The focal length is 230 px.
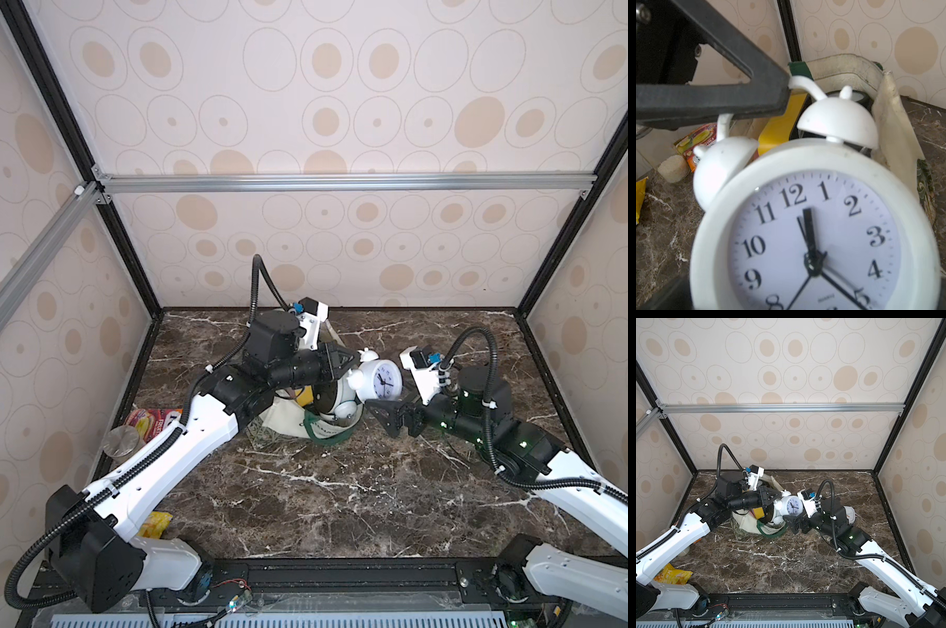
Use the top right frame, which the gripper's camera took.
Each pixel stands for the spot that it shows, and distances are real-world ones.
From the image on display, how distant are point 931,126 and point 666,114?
537mm

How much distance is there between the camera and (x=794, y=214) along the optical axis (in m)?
0.078

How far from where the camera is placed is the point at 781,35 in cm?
81.0

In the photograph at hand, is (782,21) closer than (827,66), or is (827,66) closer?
(827,66)

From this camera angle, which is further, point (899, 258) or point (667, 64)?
point (667, 64)

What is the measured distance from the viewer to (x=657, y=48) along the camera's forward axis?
4.16 inches

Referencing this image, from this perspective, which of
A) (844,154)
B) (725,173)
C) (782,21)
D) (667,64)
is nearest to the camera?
(844,154)

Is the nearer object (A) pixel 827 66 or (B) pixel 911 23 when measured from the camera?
(A) pixel 827 66

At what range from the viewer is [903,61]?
0.567 m

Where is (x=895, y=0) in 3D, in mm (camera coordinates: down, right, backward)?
(-325, 238, -502)

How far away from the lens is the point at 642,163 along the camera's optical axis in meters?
0.684

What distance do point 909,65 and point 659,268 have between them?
69.0 cm

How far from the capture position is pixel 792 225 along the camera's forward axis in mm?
79

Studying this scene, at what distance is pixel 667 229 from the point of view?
0.487 m

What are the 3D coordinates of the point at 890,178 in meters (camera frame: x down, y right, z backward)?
(0.007, 0.032, -0.071)

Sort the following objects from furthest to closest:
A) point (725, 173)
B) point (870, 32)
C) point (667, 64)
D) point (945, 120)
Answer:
point (870, 32) → point (945, 120) → point (667, 64) → point (725, 173)

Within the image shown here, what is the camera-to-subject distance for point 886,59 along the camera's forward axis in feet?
1.972

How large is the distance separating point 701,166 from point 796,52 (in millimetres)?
828

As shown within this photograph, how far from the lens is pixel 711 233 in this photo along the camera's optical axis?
0.076m

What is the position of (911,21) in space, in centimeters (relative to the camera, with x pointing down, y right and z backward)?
(-28.2, 27.5, -50.3)

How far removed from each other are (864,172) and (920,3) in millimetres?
560

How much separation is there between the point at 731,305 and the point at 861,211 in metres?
0.054

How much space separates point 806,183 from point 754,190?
18mm
